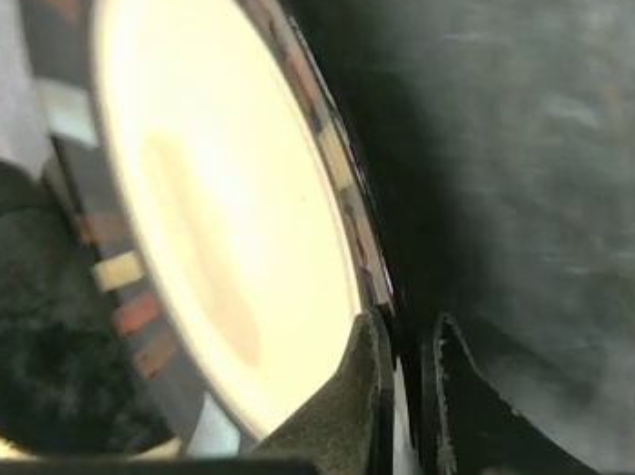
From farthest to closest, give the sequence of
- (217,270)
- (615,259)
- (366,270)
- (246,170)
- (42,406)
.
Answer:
(42,406)
(217,270)
(246,170)
(366,270)
(615,259)

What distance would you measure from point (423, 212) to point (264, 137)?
0.179 feet

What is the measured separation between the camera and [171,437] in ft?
1.194

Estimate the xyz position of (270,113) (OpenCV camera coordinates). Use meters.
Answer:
(-0.012, -0.032, 0.188)

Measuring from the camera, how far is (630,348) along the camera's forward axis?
0.125 metres

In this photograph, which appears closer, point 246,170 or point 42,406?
point 246,170

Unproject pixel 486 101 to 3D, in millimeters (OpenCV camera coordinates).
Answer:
(33, -26, 134)

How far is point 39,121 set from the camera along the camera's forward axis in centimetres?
41.9

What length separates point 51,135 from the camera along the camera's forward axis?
30.0 centimetres

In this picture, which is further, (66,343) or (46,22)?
(66,343)

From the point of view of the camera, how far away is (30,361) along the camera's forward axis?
367 mm

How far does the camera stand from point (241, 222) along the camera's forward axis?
0.226 m

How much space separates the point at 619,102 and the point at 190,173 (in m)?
0.160

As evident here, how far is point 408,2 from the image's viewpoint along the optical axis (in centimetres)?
14.2

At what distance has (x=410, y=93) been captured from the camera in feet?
0.497

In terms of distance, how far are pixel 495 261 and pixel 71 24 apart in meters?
0.175

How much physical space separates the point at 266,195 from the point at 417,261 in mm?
55

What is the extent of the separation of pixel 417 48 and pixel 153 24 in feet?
0.337

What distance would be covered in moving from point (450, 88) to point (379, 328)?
5.0 centimetres

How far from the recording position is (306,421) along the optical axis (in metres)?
0.089

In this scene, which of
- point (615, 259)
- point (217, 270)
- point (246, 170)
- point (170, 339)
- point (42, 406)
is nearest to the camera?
point (615, 259)

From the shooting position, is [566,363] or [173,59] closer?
[566,363]

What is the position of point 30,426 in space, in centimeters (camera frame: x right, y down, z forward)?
(-13.6, 9.1, 36.5)
